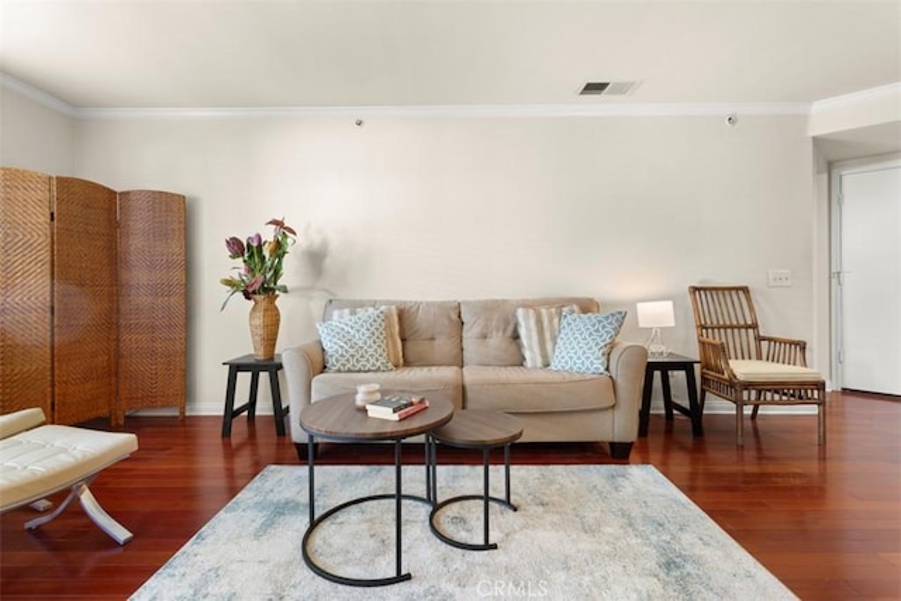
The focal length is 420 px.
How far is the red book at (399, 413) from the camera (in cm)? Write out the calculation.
Edge pixels: (366, 412), (428, 407)
True size: about 23.5 cm
Size in the image = sqrt((428 - 366)^2 + (412 - 407)^2) = 62 px
Depth = focal length * true size / size in the image = 420 * 23.5 / 62 = 159.2 cm
